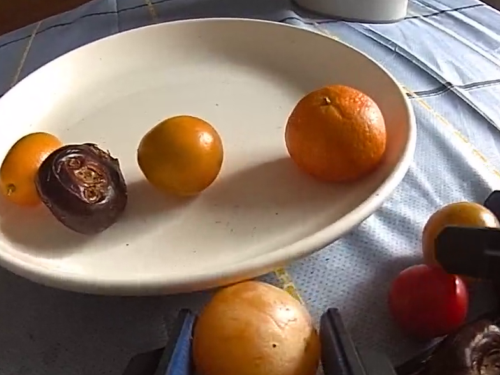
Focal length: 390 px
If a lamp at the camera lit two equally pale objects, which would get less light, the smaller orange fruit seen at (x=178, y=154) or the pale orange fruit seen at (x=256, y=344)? the smaller orange fruit
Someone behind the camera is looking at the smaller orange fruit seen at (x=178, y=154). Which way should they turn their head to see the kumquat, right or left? left
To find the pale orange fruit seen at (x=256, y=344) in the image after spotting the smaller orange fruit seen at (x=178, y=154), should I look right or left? right
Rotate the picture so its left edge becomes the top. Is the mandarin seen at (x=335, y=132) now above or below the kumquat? below
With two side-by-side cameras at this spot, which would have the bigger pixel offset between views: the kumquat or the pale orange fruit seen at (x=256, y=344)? the pale orange fruit
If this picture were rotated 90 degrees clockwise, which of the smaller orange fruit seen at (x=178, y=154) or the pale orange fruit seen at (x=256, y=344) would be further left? the pale orange fruit
